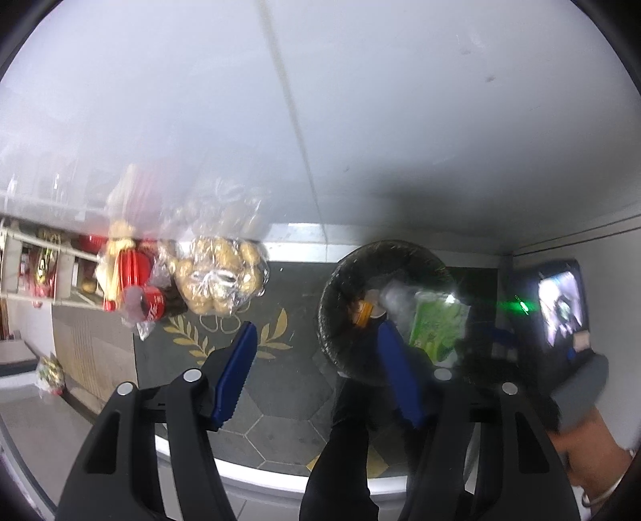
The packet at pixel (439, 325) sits 411 mm from the camera.
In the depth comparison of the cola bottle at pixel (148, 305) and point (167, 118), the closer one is point (167, 118).
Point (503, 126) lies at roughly 126 mm from the camera.
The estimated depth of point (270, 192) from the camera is 335 mm.
